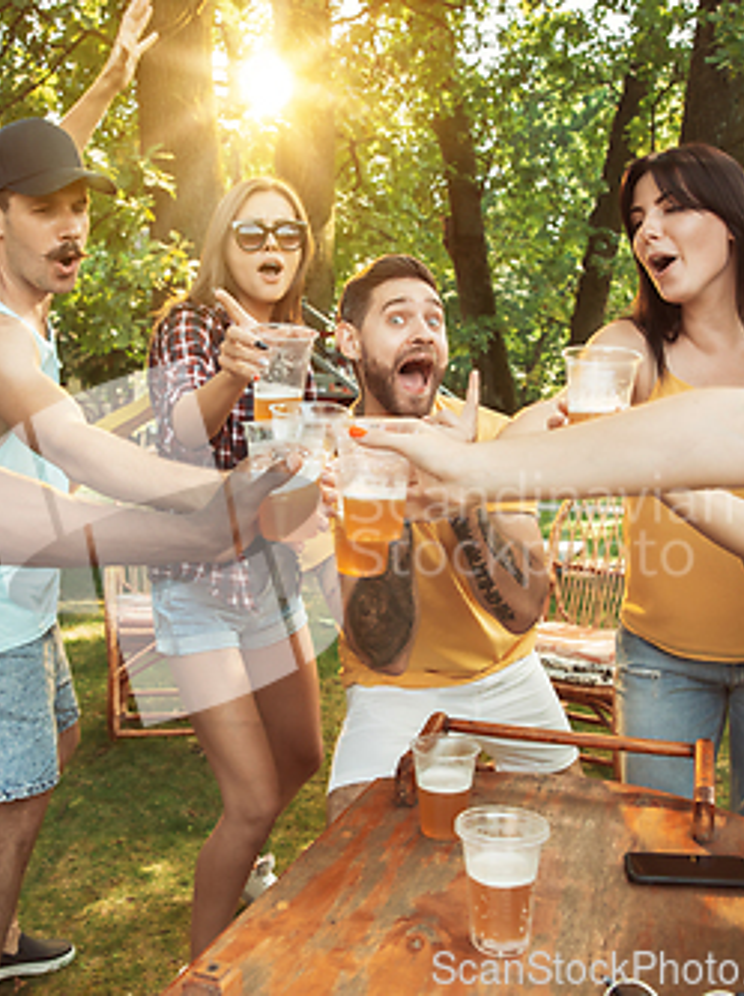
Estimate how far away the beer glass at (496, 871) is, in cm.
180.9
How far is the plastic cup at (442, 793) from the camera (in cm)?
226.8
